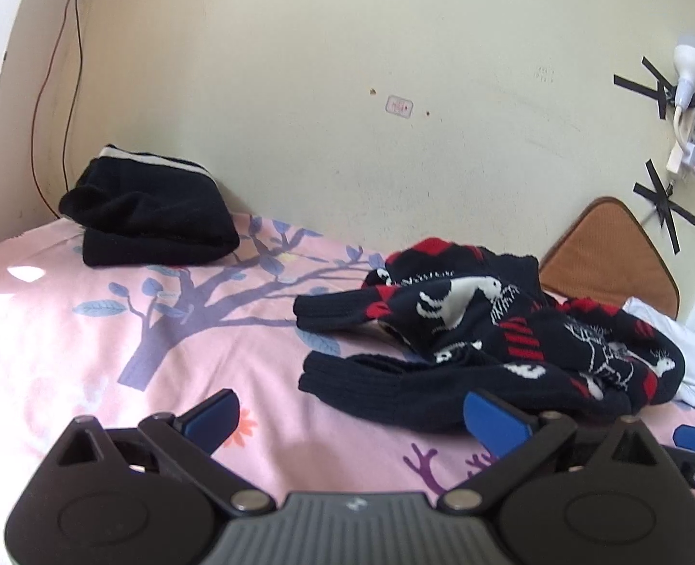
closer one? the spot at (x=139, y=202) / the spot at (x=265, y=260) spot at (x=139, y=202)
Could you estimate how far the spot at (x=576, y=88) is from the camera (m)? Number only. 0.361
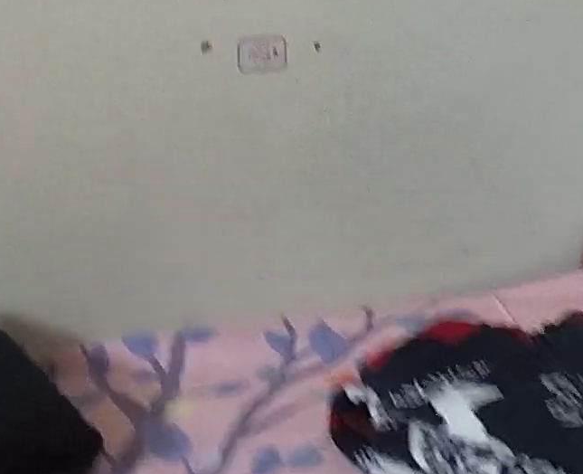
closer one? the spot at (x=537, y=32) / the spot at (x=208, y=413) spot at (x=208, y=413)
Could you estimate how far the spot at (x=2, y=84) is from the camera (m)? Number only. 0.399
